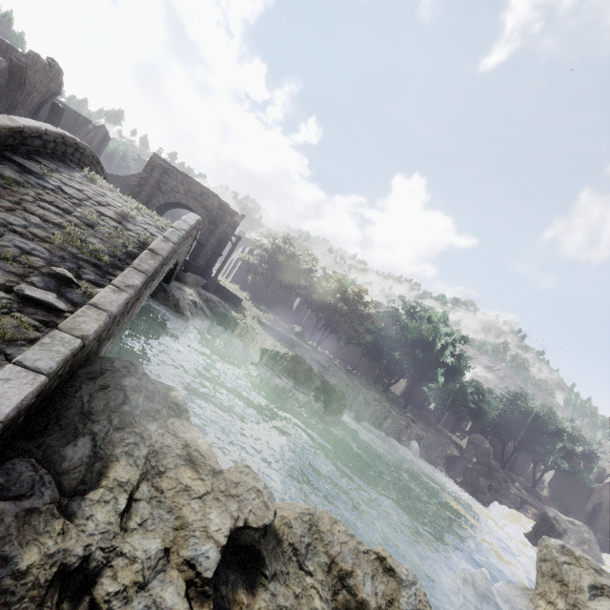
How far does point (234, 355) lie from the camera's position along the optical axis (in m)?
17.9

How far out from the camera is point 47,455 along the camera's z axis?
10.9ft

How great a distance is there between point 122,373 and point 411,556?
11.2 meters

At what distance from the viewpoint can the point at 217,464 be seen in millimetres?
4039

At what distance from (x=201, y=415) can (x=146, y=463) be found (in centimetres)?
561

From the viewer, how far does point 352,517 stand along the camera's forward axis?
9.38 metres

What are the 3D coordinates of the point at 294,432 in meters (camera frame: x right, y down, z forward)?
(-0.42, 5.40, 12.94)

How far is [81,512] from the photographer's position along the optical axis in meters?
2.89

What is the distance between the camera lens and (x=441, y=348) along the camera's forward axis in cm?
3369

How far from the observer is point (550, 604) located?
8062 millimetres

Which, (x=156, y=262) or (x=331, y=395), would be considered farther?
(x=331, y=395)

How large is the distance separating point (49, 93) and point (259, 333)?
85.2 ft

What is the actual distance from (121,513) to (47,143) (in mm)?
8692

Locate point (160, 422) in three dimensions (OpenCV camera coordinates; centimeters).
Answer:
(-204, 166, 430)

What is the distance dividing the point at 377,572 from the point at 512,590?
28.9ft

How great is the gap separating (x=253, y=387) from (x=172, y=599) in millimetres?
13441

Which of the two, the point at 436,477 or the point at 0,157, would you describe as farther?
the point at 436,477

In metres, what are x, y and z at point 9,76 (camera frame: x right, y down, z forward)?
(-20.74, -16.00, 21.38)

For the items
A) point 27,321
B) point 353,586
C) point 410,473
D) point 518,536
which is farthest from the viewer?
point 518,536

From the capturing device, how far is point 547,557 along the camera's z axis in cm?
878

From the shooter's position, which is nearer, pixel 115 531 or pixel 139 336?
pixel 115 531

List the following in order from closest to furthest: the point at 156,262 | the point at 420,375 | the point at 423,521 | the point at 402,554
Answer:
the point at 156,262 < the point at 402,554 < the point at 423,521 < the point at 420,375

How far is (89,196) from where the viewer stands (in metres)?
7.23
